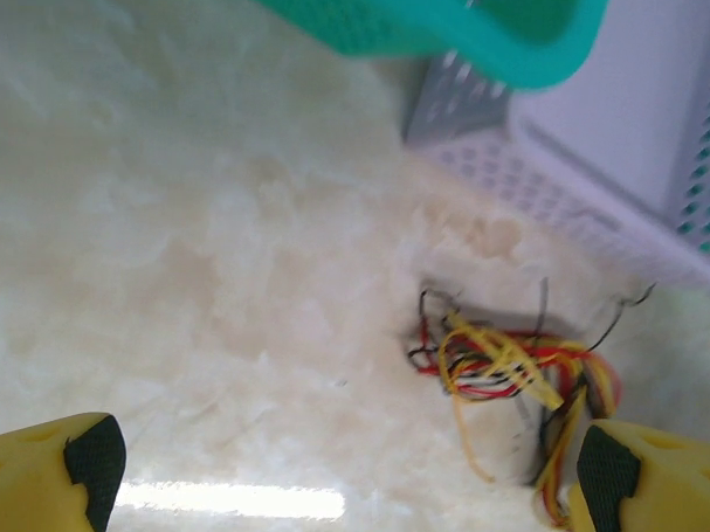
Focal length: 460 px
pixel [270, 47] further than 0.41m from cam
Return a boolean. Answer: False
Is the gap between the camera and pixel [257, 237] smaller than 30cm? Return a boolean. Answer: True
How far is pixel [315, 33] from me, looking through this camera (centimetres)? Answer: It's roughly 20.3cm from the lens.
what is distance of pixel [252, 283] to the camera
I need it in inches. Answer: It's 8.2in away.
